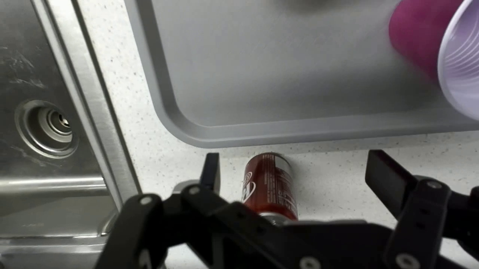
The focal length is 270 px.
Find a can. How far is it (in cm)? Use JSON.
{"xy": [267, 193], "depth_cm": 25.4}
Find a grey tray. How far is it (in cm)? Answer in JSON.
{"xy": [273, 71], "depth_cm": 28.0}
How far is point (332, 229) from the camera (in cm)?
9.0
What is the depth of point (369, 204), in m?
0.347
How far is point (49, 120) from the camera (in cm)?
52.6
